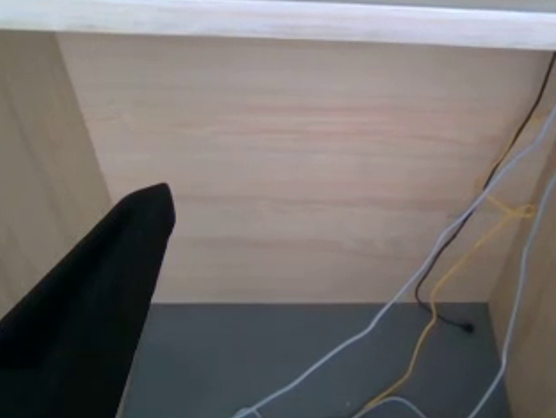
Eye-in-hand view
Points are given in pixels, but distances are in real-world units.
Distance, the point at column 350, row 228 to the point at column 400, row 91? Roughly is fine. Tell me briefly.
That's roughly 32 centimetres.
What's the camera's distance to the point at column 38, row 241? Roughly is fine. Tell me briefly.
That's 81 centimetres.
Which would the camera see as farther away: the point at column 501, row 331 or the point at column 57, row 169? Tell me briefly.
The farther one is the point at column 501, row 331.
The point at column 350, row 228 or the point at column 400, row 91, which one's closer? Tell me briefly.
the point at column 400, row 91
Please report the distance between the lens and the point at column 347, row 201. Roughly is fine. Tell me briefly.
That's 107 centimetres.
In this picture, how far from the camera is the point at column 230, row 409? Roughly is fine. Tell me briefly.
Roughly 117 centimetres.
